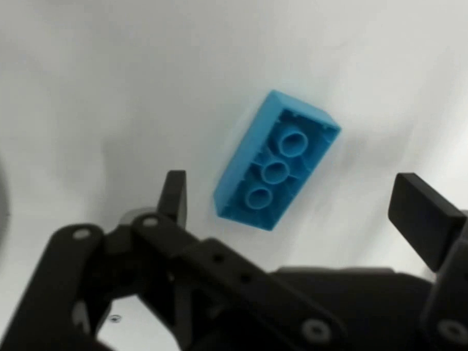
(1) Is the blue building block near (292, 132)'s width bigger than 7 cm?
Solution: no
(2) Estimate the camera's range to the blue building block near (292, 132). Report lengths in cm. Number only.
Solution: 18.1
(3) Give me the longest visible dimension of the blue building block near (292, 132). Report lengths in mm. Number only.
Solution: 75
